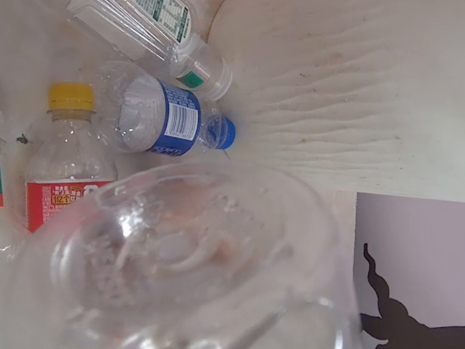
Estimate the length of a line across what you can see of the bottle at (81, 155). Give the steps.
Physical size ≈ 5.0 cm
Edges: (32, 157), (108, 155)
Size in pixels = sqrt((108 - 32)^2 + (157 - 155)^2) = 76 px
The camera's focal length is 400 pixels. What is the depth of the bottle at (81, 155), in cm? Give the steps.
Depth = focal length * physical size / size in pixels = 400 * 5.0 / 76 = 26.3 cm
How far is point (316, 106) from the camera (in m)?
0.33
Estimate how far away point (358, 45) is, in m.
0.30
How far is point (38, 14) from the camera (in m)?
0.30
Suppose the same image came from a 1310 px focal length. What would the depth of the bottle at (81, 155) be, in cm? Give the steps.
Depth = focal length * physical size / size in pixels = 1310 * 5.0 / 76 = 86.2 cm
